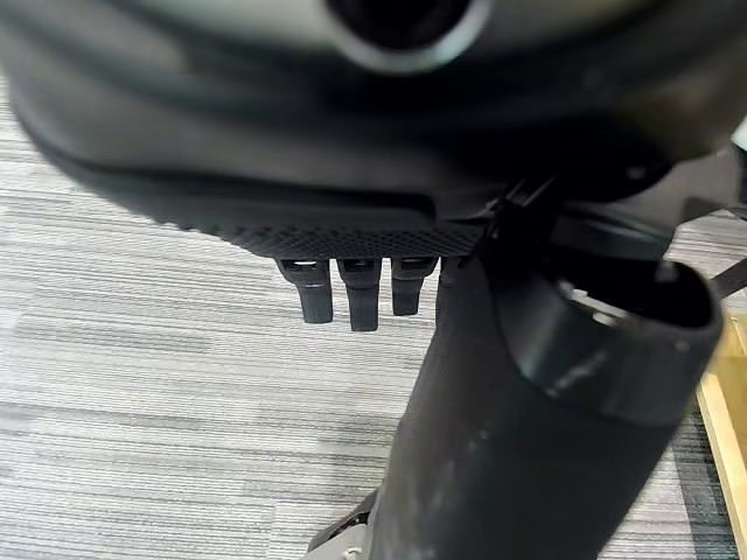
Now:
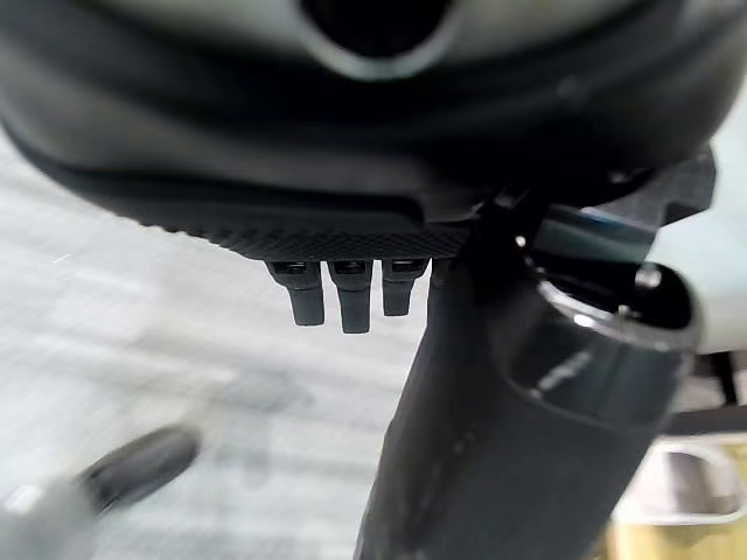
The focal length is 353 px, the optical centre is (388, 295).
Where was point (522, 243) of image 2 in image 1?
moved
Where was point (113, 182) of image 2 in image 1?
on the gripper
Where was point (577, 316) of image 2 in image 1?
moved
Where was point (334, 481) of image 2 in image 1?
hidden
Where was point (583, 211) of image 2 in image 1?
moved
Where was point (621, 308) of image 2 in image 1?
on the gripper
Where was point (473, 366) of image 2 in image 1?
on the gripper
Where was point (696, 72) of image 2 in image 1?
on the gripper
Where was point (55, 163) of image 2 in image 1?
on the gripper
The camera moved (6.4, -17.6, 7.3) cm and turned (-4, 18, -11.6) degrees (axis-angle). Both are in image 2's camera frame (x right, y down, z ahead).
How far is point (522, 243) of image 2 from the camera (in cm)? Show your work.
Match in image 1: it moved, so can't triangulate
Estimated depth ≈ 6.1 cm
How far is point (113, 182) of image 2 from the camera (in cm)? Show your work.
Match in image 1: it moves with the camera, so can't triangulate
Estimated depth ≈ 5.6 cm
